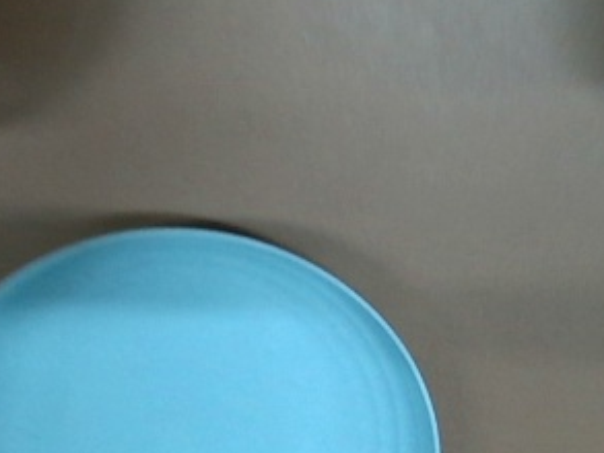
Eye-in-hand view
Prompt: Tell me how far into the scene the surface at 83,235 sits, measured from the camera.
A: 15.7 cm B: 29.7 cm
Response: B

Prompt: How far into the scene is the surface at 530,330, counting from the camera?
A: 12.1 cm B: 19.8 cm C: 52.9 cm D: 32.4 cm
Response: D

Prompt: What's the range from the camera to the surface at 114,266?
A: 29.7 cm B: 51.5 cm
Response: A

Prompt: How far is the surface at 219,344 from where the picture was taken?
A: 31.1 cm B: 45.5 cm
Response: A

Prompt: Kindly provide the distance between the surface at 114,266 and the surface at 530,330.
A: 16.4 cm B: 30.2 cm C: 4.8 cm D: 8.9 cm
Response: A

